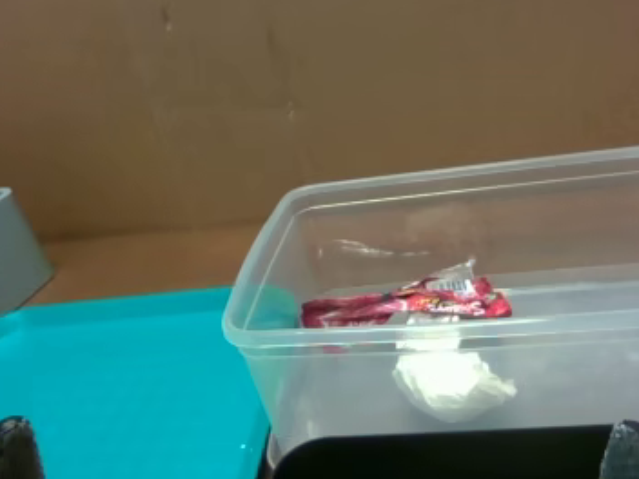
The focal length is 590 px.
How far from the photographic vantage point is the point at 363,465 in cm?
29.2

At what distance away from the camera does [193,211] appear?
0.681 m

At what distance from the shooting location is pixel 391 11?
1.753ft

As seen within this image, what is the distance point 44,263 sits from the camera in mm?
627

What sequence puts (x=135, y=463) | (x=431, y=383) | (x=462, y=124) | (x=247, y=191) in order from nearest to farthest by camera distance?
(x=431, y=383)
(x=135, y=463)
(x=462, y=124)
(x=247, y=191)

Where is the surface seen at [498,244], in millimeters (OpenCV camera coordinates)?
(131, 3, 431)

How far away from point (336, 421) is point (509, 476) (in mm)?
86

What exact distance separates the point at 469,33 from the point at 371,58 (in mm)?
92

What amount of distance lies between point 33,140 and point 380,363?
570 millimetres

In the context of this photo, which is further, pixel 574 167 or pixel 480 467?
pixel 574 167

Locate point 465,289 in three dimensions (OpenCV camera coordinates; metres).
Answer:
(0.100, 0.034, 0.404)

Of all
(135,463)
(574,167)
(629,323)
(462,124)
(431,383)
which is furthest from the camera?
(462,124)

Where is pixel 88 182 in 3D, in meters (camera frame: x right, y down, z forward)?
(-0.271, -0.067, 0.689)

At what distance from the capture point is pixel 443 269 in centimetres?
43.6

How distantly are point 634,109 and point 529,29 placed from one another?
0.123 m

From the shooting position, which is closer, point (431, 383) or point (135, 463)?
point (431, 383)

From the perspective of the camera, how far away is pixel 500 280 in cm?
44.2

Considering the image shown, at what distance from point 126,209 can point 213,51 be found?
0.226 meters

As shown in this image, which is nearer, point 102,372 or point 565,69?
point 102,372

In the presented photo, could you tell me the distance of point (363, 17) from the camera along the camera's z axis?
1.776ft

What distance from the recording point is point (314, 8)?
21.44 inches

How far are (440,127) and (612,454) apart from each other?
51.3 cm

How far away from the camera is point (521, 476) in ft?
0.915
